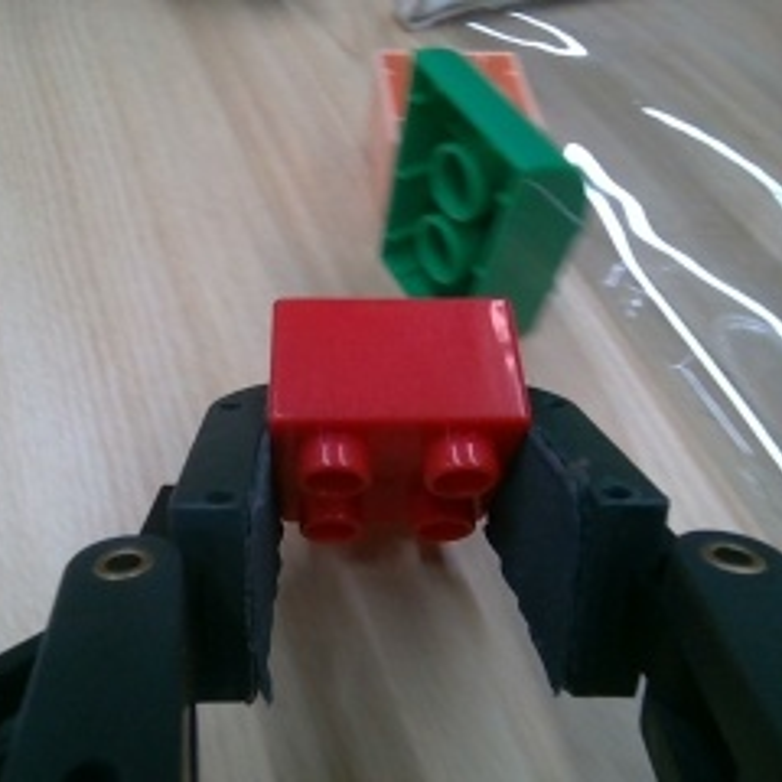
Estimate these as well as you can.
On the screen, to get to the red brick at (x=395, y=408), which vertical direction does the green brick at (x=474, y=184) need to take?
down

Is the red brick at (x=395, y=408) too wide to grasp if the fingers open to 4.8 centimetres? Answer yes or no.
No.

